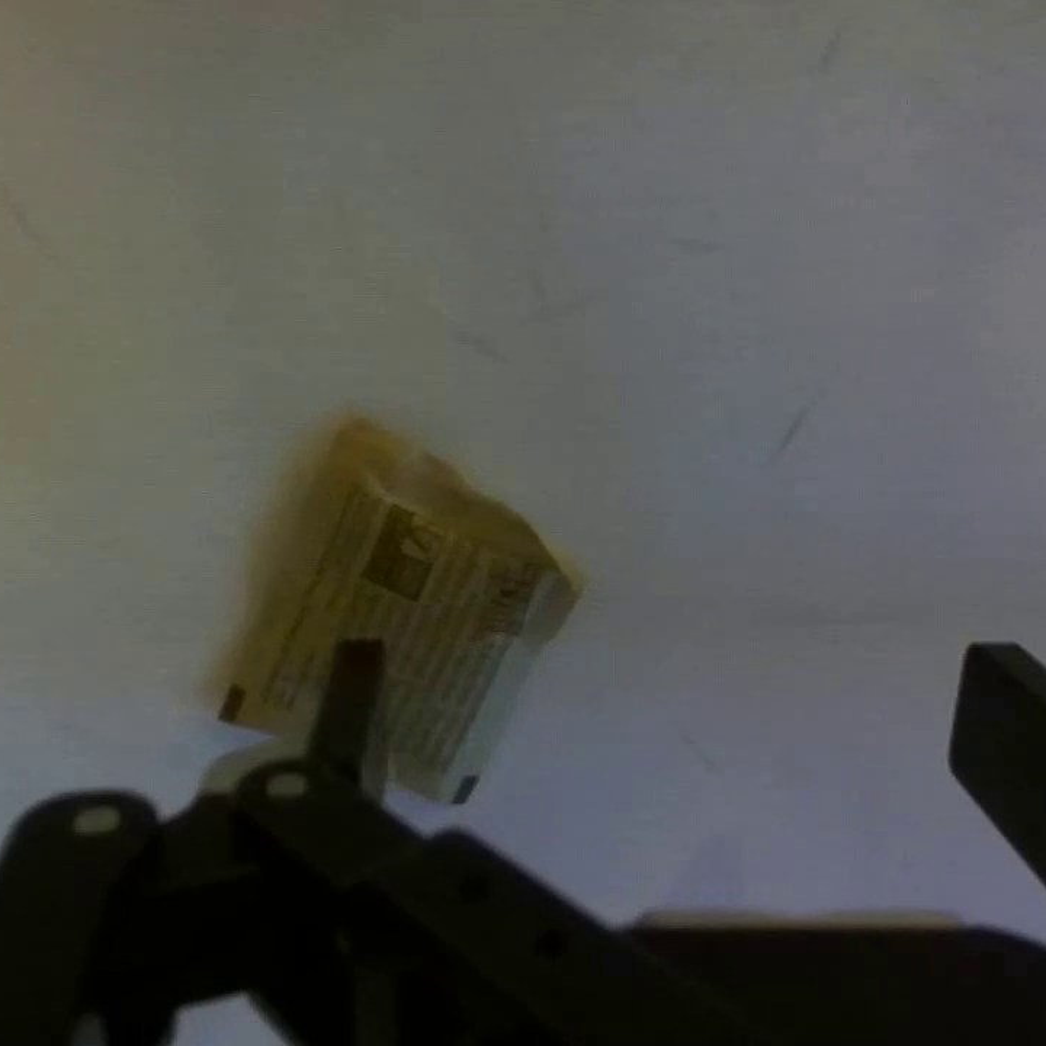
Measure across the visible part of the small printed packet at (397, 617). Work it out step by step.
Actual span ≈ 4.9 cm
Opposite edges: (279, 562), (523, 677)
Span in the image = √((523 - 279)² + (677 - 562)²) = 270 px
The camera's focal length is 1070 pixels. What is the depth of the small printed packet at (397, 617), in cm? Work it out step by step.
Distance = focal length · actual span / span in the image = 1070 · 4.9 / 270 = 19.4 cm
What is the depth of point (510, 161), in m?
0.17
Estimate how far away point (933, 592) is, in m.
0.20
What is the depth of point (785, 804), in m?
0.21
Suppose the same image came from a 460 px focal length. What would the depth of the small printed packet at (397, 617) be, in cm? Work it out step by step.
Distance = focal length · actual span / span in the image = 460 · 4.9 / 270 = 8.3 cm
